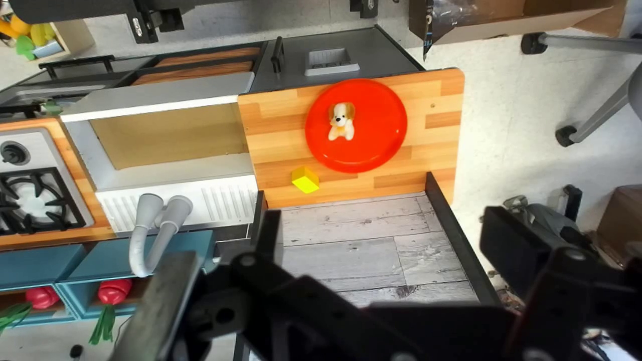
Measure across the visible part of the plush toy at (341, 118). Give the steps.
Real size ≈ 5.5 cm
Edges: (341, 135), (342, 102)
Size in pixels = sqrt((342 - 341)^2 + (135 - 102)^2) = 33 px
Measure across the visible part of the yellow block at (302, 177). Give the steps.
Real size ≈ 5.8 cm
Edges: (294, 170), (316, 189)
Size in pixels = sqrt((316 - 294)^2 + (189 - 170)^2) = 29 px
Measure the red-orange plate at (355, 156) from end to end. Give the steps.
Real size ≈ 17.6 cm
Edges: (305, 126), (407, 126)
Size in pixels = 407 - 305 = 102 px
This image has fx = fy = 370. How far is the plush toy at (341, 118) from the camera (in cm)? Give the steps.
Distance = focal length * real size / size in pixels = 370 * 5.5 / 33 = 61.7 cm
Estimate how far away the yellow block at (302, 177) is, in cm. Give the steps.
Distance = focal length * real size / size in pixels = 370 * 5.8 / 29 = 74.0 cm
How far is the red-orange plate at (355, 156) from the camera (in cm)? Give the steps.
Distance = focal length * real size / size in pixels = 370 * 17.6 / 102 = 63.8 cm
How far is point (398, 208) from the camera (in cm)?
71.0
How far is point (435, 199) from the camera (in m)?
0.670
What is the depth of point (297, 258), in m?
0.652
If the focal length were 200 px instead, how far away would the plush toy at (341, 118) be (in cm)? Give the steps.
Distance = focal length * real size / size in pixels = 200 * 5.5 / 33 = 33.3 cm
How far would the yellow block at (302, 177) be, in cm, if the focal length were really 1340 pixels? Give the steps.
Distance = focal length * real size / size in pixels = 1340 * 5.8 / 29 = 268.0 cm
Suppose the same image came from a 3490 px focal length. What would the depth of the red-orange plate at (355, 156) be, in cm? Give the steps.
Distance = focal length * real size / size in pixels = 3490 * 17.6 / 102 = 602.2 cm
